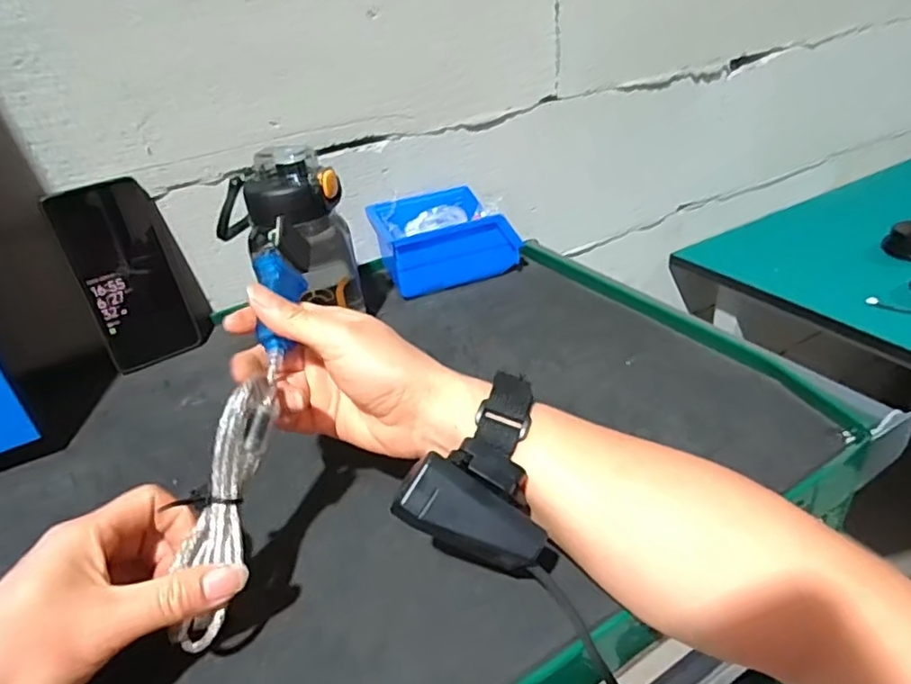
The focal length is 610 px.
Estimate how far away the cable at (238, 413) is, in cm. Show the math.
Edge pixels: (284, 216), (185, 653)
Real span ≈ 24.0 cm
Span in pixels = √((284 - 185)² + (653 - 216)²) = 448 px
Depth = focal length · real span / span in pixels = 610 · 24.0 / 448 = 32.7 cm
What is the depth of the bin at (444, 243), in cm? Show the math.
Edge pixels: (381, 260), (512, 226)
Real span ≈ 14.3 cm
Span in pixels = √((512 - 381)² + (260 - 226)²) = 135 px
Depth = focal length · real span / span in pixels = 610 · 14.3 / 135 = 64.6 cm
